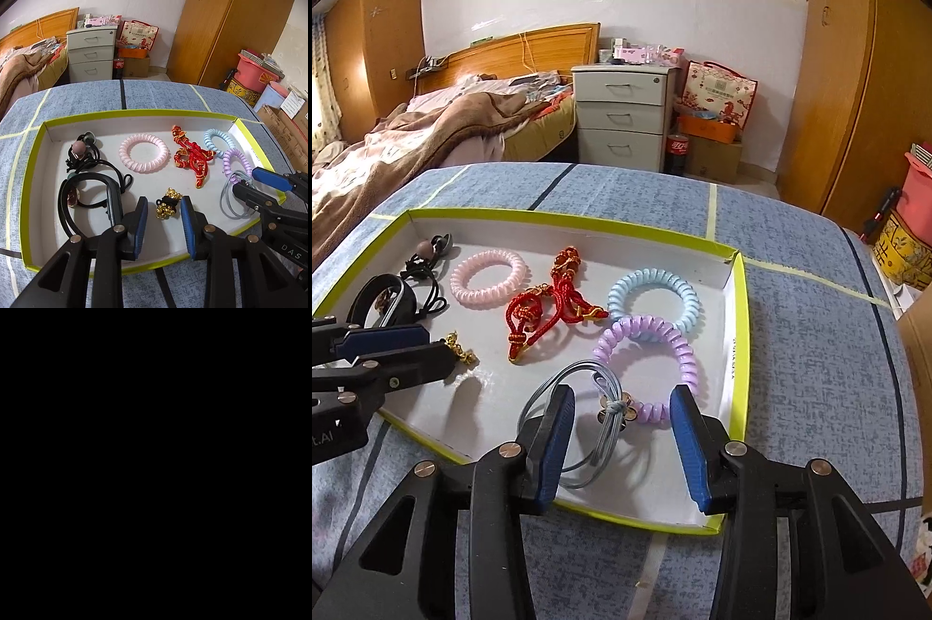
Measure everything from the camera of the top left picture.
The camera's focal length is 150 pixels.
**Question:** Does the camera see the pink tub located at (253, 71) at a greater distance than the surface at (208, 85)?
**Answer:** no

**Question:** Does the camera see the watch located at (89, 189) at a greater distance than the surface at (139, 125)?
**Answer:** no

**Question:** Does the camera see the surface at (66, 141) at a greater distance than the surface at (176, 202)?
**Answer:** yes

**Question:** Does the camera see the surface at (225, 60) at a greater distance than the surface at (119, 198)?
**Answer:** yes

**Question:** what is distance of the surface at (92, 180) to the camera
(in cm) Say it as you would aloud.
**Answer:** thirteen centimetres

